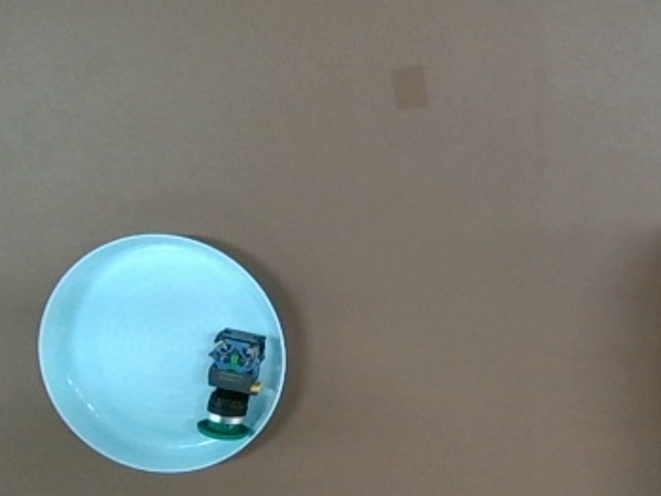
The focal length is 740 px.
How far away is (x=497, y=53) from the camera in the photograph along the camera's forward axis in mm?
531

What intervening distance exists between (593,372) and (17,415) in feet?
1.488

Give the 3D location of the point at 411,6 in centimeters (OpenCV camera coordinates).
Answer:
(6.0, -17.5, 53.7)

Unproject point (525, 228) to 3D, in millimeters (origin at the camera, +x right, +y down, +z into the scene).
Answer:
(147, -15, 541)

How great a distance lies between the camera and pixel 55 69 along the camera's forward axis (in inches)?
22.81

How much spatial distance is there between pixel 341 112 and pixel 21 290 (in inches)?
11.08

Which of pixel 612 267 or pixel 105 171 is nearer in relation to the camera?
pixel 612 267

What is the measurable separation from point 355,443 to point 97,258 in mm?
240

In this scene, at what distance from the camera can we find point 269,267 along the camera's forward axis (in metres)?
0.572

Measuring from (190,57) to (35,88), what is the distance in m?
0.118

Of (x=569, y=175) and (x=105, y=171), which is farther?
(x=105, y=171)

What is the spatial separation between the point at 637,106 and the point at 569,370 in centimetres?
20.6

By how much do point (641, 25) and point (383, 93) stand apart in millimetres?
195

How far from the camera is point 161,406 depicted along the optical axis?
1.943 feet

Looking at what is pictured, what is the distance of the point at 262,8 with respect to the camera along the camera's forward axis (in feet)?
1.812

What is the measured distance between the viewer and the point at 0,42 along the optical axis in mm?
583

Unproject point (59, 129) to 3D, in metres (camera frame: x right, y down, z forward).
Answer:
(-0.197, -0.087, 0.584)

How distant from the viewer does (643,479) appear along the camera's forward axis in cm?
54.7

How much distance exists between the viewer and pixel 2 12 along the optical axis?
0.580 metres

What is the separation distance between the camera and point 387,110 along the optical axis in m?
0.547

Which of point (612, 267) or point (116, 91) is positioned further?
point (116, 91)
